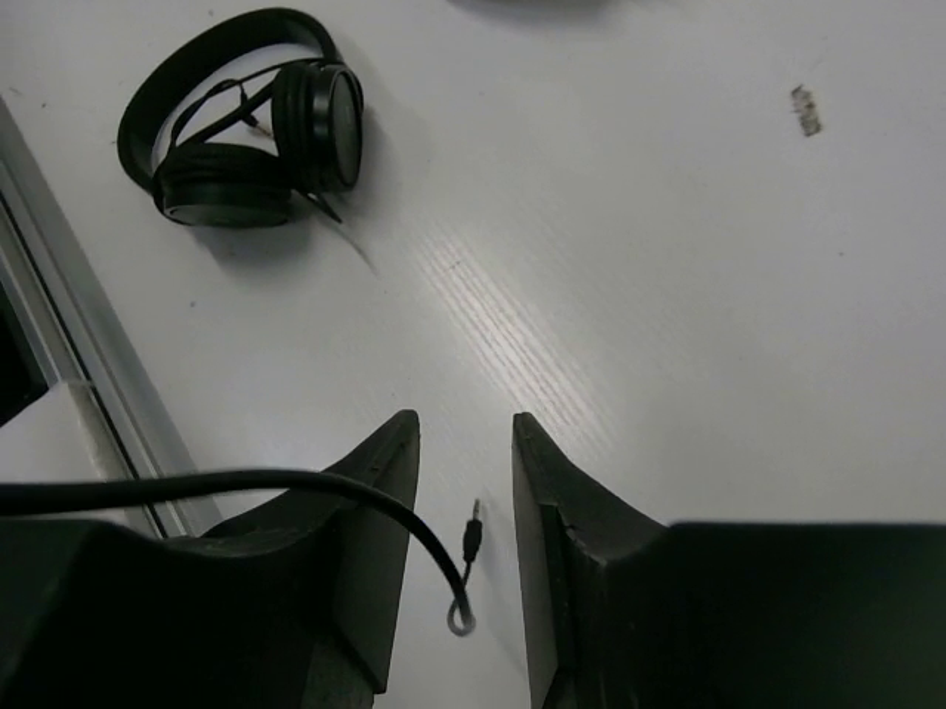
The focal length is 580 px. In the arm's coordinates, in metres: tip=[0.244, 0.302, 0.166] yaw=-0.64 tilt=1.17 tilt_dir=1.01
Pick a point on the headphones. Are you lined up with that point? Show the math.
Headphones: at (204, 183)
Going straight down, the gripper lands at: (531, 474)
Error right in the picture ≈ -0.157 m
Error up in the picture ≈ 0.141 m
Picture right, in the arm's axes = (cos(yaw), sin(yaw)) = (cos(-0.64), sin(-0.64)) = (0.802, -0.597)
Picture up, in the arm's axes = (-sin(yaw), cos(yaw)) = (0.597, 0.802)
Move = error right × picture right + error up × picture up = -0.157 × (0.802, -0.597) + 0.141 × (0.597, 0.802) = (-0.042, 0.207) m
New position = tip + move = (0.244, 0.302) + (-0.042, 0.207) = (0.202, 0.509) m
Distance to move = √((-0.042)² + 0.207²) = 0.211 m
Lined up (within 0.02 m)? 0.211 ≥ 0.02, so no
